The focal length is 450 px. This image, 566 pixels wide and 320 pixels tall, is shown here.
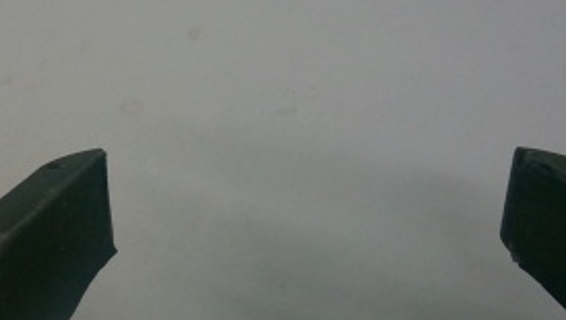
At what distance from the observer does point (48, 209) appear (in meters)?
0.068

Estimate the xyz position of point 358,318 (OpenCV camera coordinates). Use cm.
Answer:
(2.0, 4.1, 12.0)

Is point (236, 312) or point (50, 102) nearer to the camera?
point (236, 312)

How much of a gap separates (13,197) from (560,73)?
0.169m

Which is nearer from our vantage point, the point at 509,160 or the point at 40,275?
the point at 40,275

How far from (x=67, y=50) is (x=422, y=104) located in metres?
0.147

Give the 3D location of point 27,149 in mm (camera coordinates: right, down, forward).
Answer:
(-93, -4, 159)

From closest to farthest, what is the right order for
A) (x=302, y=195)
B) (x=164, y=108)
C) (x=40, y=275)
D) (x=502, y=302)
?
(x=40, y=275) < (x=502, y=302) < (x=302, y=195) < (x=164, y=108)

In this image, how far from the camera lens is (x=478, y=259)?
0.126m

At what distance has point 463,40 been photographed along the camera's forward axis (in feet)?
0.559

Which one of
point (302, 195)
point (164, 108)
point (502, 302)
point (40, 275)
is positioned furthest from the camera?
point (164, 108)

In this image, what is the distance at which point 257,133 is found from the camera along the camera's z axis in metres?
0.155

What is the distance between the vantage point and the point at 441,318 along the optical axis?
0.389ft

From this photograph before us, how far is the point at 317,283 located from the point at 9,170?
115 mm

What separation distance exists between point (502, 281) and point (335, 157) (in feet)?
0.191

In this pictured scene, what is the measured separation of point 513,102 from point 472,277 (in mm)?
65

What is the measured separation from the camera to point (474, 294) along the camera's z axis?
0.121 m

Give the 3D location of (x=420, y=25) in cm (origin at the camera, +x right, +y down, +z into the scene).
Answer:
(5.4, -5.3, 17.7)

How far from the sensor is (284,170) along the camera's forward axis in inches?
5.75

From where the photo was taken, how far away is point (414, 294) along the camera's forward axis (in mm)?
122

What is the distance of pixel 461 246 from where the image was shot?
0.128m

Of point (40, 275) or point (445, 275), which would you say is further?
point (445, 275)
